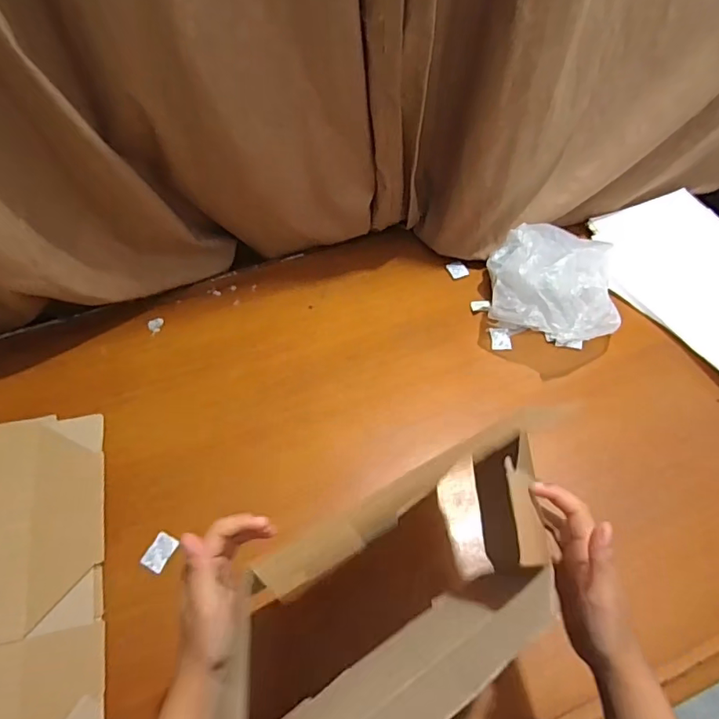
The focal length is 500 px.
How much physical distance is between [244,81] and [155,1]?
11.8 centimetres

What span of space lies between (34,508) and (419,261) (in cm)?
66.5

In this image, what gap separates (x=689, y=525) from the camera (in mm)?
608

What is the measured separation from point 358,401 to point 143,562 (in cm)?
33.7

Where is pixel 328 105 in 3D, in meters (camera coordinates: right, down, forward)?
(-0.037, -0.320, 0.644)

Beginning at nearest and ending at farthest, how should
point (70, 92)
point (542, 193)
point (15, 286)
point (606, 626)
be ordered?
point (606, 626), point (70, 92), point (15, 286), point (542, 193)

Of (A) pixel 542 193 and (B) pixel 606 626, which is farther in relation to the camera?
(A) pixel 542 193

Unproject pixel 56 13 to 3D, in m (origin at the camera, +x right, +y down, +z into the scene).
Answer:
(-0.289, -0.330, 0.497)

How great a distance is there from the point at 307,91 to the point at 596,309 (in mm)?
477

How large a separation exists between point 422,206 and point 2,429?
0.696m

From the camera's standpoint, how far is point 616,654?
343mm

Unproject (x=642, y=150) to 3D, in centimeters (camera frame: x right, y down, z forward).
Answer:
(45.5, -33.3, 79.9)

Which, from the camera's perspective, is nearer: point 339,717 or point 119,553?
point 339,717

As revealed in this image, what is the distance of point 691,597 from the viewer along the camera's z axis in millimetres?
570

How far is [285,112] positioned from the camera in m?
0.636

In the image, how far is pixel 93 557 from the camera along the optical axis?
60.5 centimetres

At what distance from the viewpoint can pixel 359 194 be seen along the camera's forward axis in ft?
2.565

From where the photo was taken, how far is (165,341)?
790 mm

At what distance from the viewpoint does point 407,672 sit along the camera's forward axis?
1.186 feet

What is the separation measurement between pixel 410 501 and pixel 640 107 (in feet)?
2.190

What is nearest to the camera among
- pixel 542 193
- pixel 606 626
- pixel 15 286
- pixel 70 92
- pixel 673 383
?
pixel 606 626

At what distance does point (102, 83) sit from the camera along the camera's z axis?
558 millimetres

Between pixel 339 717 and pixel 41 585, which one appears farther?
pixel 41 585
